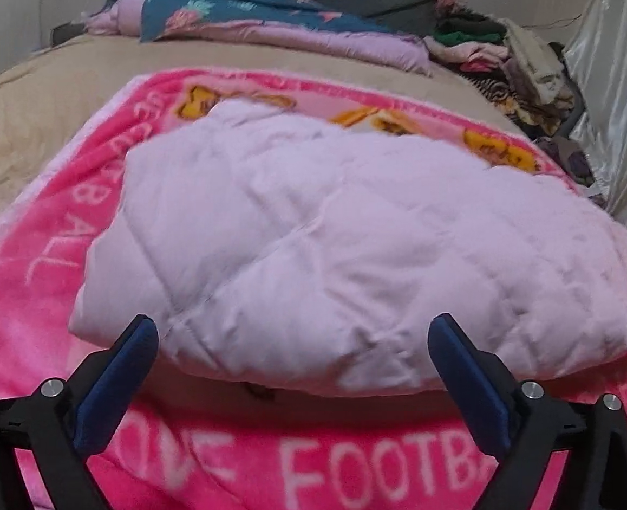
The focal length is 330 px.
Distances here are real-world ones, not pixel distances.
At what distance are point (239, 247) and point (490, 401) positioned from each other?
12.7cm

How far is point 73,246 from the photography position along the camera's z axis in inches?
9.64

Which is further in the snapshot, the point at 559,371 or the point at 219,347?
the point at 559,371

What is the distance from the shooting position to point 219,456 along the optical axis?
0.172 meters

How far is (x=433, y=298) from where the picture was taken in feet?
0.561

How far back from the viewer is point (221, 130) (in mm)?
246

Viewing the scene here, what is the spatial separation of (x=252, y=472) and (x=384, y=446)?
8.9cm

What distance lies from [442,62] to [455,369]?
206.7 cm

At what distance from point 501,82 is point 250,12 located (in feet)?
4.483

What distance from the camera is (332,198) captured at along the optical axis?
7.97 inches

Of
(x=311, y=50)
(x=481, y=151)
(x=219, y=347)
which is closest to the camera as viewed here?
(x=219, y=347)

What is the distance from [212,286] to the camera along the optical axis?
0.145 m

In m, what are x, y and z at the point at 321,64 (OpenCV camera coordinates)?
(0.037, -0.641, 0.996)

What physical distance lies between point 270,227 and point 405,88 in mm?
1023

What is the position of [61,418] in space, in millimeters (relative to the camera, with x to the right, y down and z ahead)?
(-57, 40, 54)

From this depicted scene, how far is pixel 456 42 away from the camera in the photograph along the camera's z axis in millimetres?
1472

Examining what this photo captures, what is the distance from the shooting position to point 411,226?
195 millimetres

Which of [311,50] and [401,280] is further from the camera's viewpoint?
[311,50]

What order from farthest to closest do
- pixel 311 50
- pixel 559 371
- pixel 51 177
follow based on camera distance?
pixel 311 50 → pixel 51 177 → pixel 559 371

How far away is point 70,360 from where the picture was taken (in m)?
0.177

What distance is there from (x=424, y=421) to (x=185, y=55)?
3.633 feet

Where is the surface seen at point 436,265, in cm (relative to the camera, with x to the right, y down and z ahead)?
(7.0, 0.7, 18.1)

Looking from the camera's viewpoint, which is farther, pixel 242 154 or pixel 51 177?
pixel 51 177
